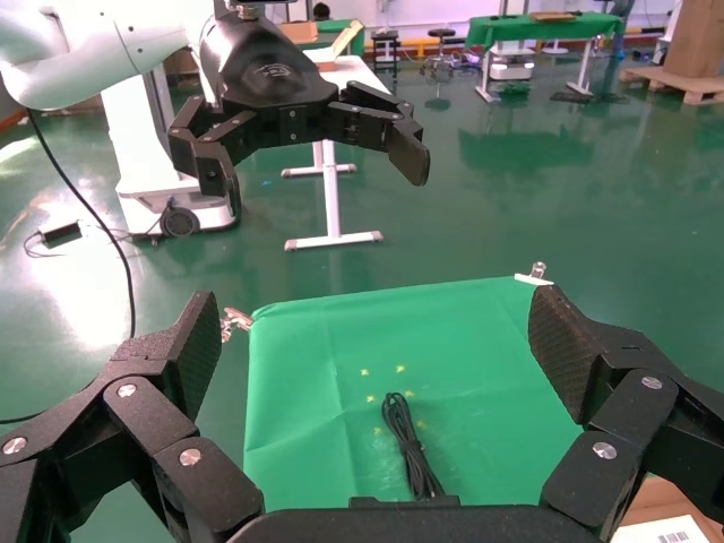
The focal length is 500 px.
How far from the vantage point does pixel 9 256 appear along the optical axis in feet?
7.292

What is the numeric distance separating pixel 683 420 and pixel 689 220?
2.684 meters

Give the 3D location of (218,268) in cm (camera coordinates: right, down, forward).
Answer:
(-60.5, -1.2, 206.0)

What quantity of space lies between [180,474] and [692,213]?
282.0 cm

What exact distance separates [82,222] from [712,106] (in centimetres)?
455.7

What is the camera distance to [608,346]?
11.6cm

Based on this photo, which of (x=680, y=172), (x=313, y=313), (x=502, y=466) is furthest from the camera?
(x=680, y=172)

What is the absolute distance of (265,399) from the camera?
0.777 metres

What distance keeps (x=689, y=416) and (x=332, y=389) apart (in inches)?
28.60

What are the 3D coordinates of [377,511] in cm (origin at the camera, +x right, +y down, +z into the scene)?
(0.2, 3.3, 6.8)

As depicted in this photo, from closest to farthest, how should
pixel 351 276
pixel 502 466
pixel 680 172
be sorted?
pixel 502 466 < pixel 351 276 < pixel 680 172

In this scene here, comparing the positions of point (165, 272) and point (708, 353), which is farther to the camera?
point (165, 272)

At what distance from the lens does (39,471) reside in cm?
7.9

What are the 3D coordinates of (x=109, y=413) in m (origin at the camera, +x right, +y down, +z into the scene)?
(-0.052, 0.029, 0.098)

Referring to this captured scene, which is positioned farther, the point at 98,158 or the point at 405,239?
the point at 98,158

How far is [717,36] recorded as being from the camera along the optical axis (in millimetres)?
3925

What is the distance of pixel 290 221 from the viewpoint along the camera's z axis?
2.423 metres

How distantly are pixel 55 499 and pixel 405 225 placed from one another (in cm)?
226.7

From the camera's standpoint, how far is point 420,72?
4.983 metres

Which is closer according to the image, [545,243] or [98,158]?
[545,243]

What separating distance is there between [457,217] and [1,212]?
246.0 centimetres

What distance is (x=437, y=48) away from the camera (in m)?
4.636

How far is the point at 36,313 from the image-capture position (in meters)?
1.851
